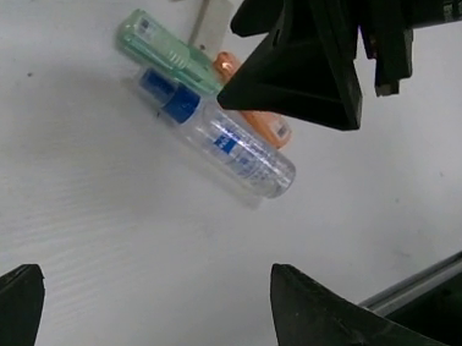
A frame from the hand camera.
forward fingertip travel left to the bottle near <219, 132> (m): 0.17
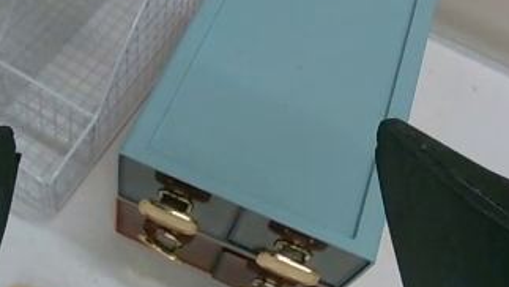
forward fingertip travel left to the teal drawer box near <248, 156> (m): 0.12
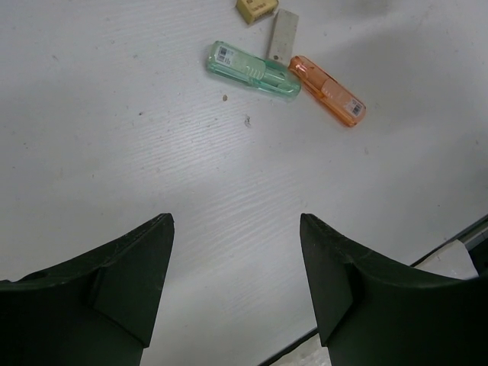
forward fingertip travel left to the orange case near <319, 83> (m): 0.16
